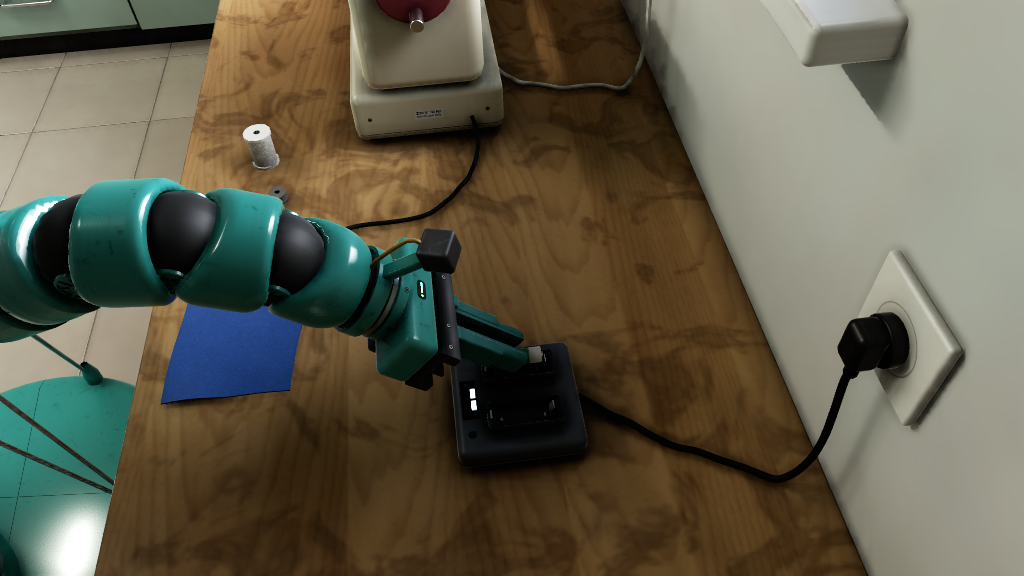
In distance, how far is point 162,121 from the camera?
229.6cm

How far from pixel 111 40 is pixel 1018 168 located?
2.735 meters

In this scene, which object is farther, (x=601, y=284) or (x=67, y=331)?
(x=67, y=331)

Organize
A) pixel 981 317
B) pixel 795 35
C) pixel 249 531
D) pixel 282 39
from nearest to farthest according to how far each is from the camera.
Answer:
pixel 981 317
pixel 795 35
pixel 249 531
pixel 282 39

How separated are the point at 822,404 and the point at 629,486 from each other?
0.174 meters

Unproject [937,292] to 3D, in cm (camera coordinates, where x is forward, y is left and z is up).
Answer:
(48.1, -25.9, -0.3)

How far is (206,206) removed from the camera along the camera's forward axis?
53.6 centimetres

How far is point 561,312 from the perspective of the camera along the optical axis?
2.576 ft

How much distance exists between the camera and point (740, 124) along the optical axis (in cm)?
76.7

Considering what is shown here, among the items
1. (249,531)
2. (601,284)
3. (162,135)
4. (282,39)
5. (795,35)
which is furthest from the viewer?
(162,135)

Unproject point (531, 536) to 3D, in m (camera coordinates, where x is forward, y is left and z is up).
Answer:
(0.635, -0.016, -0.199)

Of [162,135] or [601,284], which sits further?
[162,135]

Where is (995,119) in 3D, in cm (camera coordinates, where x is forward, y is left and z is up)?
(41.4, -25.3, 8.8)

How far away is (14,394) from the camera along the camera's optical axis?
1440 mm

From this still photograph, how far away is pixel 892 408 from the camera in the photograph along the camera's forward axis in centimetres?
54.8

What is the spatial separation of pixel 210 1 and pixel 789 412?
2290 millimetres

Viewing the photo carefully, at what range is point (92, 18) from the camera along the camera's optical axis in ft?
7.888

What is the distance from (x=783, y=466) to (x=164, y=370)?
0.570 metres

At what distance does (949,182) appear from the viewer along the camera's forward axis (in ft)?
1.501

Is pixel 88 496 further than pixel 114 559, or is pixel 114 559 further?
pixel 88 496

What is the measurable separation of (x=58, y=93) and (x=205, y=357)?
2075 millimetres

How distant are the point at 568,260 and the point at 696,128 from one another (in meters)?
0.225

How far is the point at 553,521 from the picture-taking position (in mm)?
642
